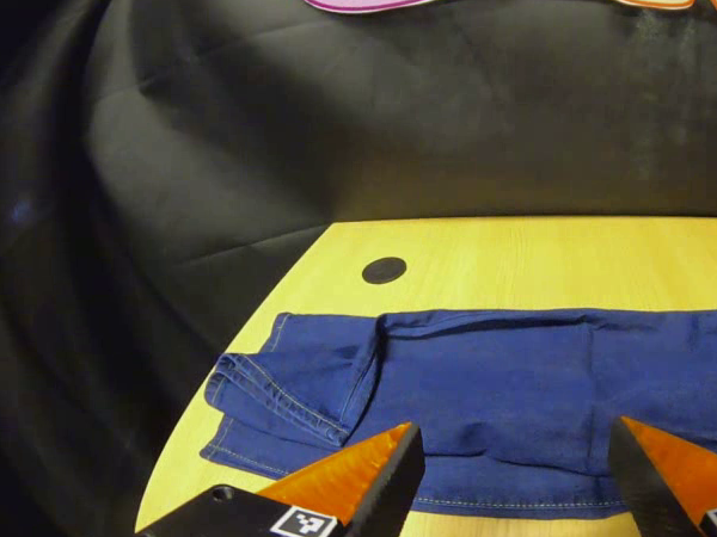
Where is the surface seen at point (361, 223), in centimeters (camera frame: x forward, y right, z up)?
(57.3, 0.3, 7.5)

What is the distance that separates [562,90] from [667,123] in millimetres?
137

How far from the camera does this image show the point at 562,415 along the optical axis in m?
0.20

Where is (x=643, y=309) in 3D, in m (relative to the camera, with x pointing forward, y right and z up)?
(0.271, 0.252, -0.044)

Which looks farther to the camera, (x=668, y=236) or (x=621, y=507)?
(x=668, y=236)

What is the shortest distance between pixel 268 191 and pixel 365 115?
0.20 meters

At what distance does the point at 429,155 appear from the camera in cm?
45.9

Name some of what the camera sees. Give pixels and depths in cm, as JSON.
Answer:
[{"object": "table", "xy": [587, 248], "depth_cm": 37.8}]

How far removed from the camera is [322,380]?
30.0 centimetres

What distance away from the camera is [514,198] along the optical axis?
1.506 feet

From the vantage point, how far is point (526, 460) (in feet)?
0.61

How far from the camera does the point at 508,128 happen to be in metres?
0.40

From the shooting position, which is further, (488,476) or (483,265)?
(483,265)

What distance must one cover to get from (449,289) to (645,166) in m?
0.30

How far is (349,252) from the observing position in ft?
1.69

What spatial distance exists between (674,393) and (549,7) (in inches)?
17.27

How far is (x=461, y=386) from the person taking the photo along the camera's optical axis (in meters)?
0.26

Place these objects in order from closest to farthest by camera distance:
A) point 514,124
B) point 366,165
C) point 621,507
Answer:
1. point 621,507
2. point 514,124
3. point 366,165
